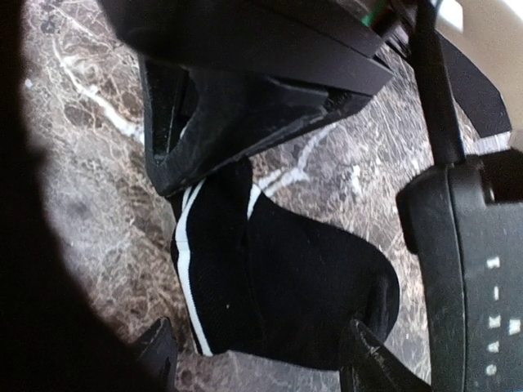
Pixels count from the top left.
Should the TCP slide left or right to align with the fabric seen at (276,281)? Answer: right
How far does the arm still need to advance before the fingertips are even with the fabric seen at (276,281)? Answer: approx. 4 cm
